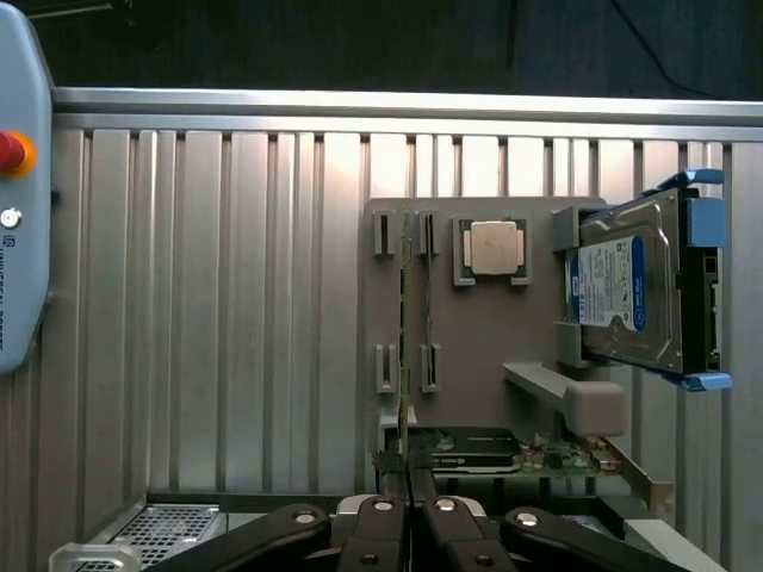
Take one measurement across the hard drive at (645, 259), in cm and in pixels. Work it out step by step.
Physical size ≈ 10.4 cm
Edges: (644, 194), (649, 368)
Size in the image = √((649 − 644)² + (368 − 194)²) = 174 px
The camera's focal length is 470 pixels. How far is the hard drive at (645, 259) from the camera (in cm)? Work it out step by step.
Depth = focal length × physical size / size in the image = 470 × 10.4 / 174 = 28.1 cm
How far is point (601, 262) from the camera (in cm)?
33.0
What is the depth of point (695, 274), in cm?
25.0
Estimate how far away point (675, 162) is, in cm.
41.0
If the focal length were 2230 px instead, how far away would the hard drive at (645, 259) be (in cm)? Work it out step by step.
Depth = focal length × physical size / size in the image = 2230 × 10.4 / 174 = 133.3 cm
